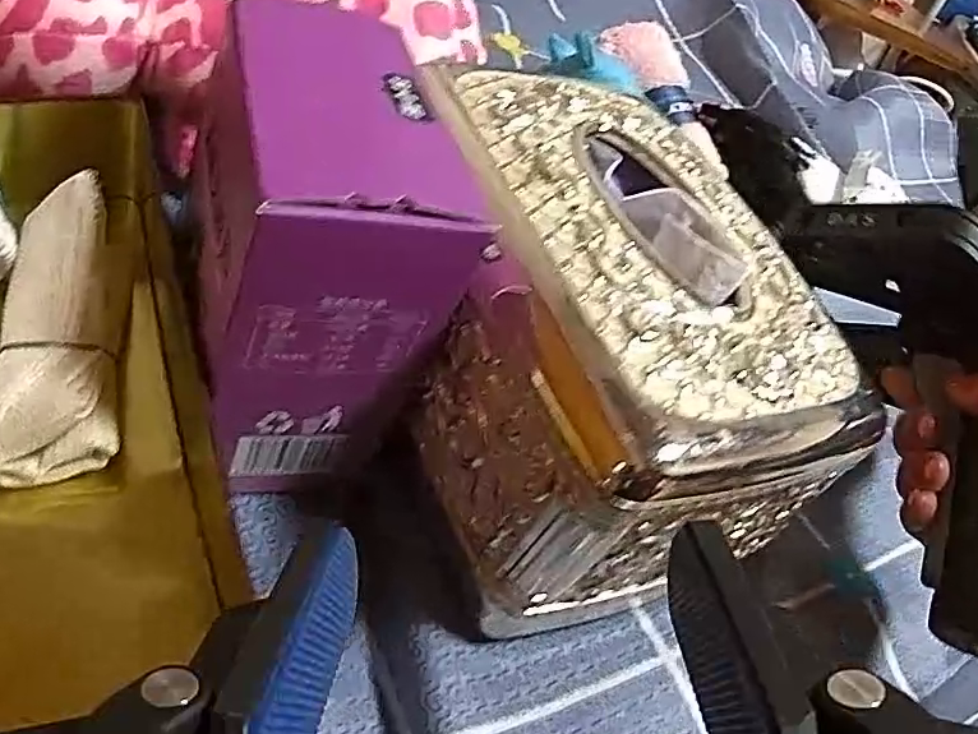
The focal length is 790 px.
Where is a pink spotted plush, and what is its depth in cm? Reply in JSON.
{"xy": [64, 8], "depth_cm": 24.4}
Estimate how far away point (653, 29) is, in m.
0.459
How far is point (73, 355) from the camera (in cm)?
21.6
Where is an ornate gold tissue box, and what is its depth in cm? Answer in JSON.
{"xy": [595, 411], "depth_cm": 17.9}
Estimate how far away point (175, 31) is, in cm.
26.9
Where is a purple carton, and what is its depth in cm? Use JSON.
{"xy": [340, 209], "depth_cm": 16.6}
